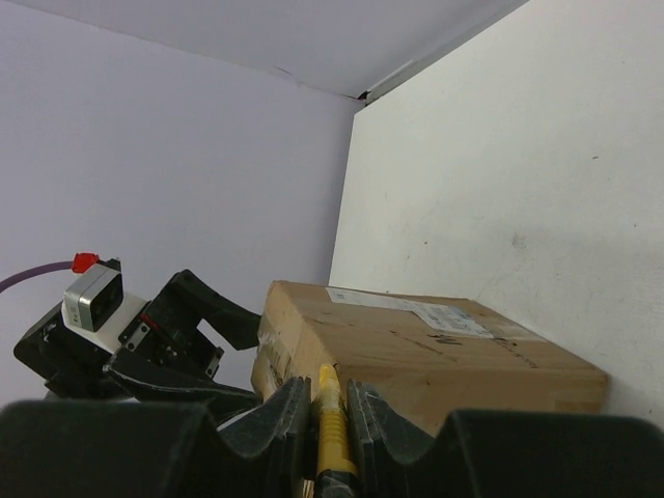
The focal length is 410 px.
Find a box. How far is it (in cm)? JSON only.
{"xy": [415, 353], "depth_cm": 24.9}
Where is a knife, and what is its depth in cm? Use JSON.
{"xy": [330, 436], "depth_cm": 9.8}
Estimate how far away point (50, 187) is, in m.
0.686
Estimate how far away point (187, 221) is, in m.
0.759
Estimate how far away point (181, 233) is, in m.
0.756
